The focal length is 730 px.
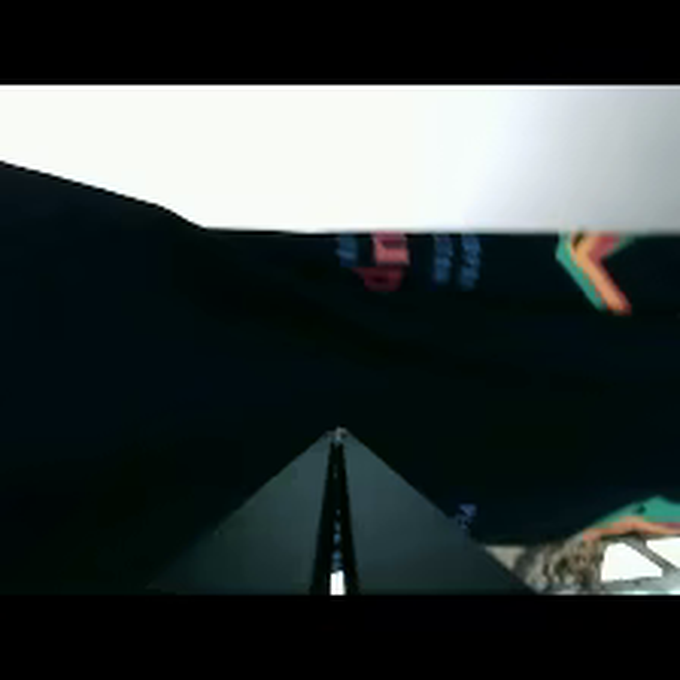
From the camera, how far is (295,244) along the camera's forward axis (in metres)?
0.260

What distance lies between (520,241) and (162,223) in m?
0.140

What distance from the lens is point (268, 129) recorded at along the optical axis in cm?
24.7

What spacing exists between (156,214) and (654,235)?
0.207 metres

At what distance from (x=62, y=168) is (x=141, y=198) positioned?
0.026 m

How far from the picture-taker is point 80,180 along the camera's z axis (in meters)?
0.233

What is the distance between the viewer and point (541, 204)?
0.946 feet

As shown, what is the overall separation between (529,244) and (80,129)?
173 mm

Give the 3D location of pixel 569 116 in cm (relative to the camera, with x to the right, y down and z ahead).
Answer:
(9.7, -9.1, 28.2)

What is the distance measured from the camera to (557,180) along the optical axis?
0.945 feet

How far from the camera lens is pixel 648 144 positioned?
0.297 meters

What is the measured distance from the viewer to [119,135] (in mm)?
233

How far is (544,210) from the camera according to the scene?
0.949 feet

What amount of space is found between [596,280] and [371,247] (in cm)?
10.5

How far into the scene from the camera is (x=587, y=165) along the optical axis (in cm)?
29.0

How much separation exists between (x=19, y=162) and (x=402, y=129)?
130mm

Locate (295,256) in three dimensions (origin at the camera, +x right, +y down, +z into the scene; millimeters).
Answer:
(-8, -34, 262)

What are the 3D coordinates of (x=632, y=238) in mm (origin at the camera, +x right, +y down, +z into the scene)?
(132, -48, 306)
